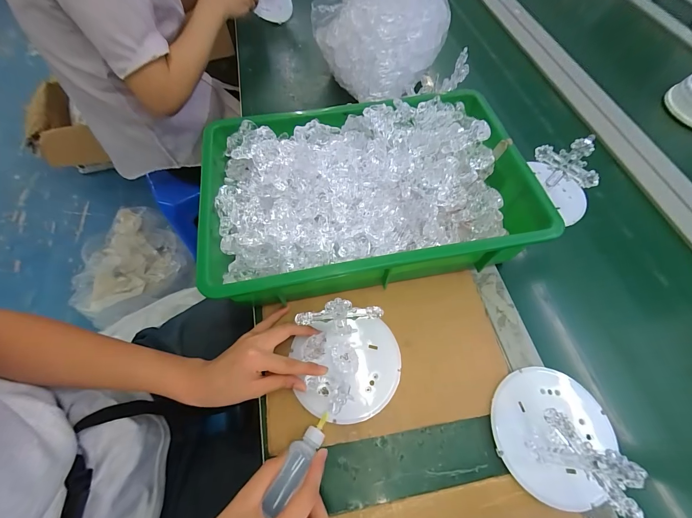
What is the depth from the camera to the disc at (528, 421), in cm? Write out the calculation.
Edge pixels: (554, 370), (554, 508)
True span across the line of sight ≈ 15.1 cm
Span in pixels = 508 − 370 = 138 px
Focal length ≈ 300 px
Distance = focal length × true span / span in pixels = 300 × 15.1 / 138 = 32.8 cm
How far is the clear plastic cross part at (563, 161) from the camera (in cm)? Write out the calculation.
Edge pixels: (534, 150), (594, 150)
True span across the line of sight ≈ 8.0 cm
Span in pixels = 594 − 534 = 60 px
Distance = focal length × true span / span in pixels = 300 × 8.0 / 60 = 40.0 cm
